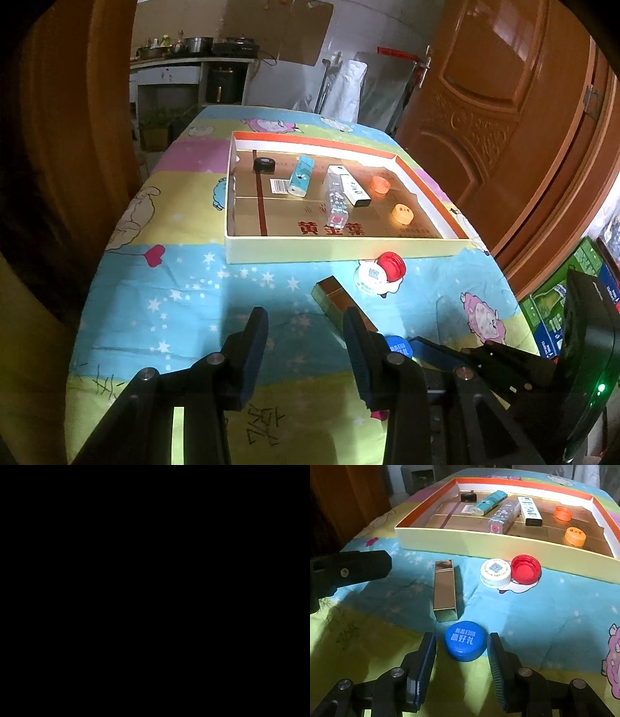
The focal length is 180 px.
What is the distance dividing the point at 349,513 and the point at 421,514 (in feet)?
0.480

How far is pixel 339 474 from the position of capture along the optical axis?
0.672 ft

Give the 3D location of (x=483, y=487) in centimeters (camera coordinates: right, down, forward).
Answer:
(3.9, -21.8, 33.6)

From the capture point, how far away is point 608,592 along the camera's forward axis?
150mm

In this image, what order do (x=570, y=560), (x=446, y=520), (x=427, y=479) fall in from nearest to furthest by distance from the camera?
1. (x=570, y=560)
2. (x=446, y=520)
3. (x=427, y=479)

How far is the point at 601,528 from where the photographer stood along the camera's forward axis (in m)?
0.225

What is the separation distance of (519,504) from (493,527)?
0.079m

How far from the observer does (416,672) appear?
78 millimetres

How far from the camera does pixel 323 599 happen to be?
6.95 inches

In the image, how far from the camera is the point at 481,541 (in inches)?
7.12

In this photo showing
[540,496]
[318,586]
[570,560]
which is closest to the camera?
[318,586]

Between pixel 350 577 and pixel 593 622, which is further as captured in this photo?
pixel 593 622

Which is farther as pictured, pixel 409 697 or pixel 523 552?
pixel 523 552

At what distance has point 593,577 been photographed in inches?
6.47

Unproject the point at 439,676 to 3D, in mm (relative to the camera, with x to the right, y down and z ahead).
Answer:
(-18, 61, 119)

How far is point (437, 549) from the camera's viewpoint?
0.209 metres

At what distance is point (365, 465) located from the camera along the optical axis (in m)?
0.239

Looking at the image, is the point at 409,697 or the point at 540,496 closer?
the point at 409,697

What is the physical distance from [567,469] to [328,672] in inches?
89.87

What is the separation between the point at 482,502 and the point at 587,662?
10.02 inches

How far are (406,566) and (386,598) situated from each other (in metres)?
0.048

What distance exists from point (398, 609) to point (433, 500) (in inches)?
8.08

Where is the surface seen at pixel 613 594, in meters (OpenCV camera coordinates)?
(0.161, 0.004, 0.148)
